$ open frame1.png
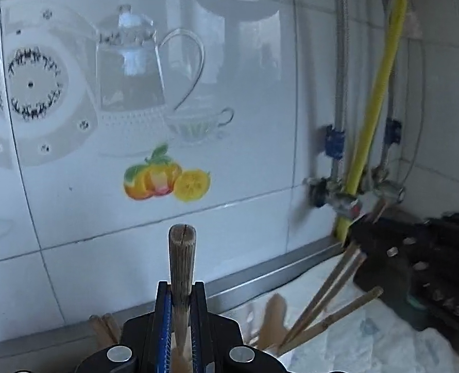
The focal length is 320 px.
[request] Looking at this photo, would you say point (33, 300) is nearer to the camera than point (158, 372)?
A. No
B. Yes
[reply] A
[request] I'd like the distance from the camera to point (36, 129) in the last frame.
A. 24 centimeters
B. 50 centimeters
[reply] A
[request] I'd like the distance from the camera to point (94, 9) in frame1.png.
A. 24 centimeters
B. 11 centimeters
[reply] A
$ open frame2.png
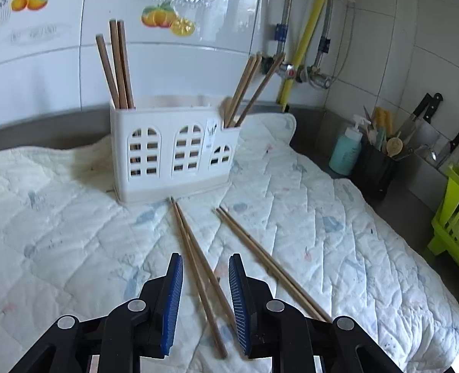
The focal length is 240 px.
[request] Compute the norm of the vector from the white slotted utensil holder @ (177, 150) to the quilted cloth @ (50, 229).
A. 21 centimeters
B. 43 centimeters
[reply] A
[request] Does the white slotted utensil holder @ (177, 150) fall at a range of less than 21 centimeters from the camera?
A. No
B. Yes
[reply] A
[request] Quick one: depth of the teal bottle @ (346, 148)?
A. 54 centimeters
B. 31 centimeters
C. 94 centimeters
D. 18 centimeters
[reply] A
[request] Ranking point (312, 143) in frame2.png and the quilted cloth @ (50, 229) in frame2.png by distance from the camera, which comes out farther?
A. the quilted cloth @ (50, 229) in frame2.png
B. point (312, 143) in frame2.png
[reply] B
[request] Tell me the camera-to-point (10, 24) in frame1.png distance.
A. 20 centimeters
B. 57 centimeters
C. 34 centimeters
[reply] A
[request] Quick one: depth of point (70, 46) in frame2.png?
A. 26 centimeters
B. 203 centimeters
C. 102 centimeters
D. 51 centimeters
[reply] A
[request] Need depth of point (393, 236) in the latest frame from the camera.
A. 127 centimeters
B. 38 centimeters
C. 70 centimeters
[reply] B
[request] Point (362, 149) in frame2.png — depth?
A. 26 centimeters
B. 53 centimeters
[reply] B
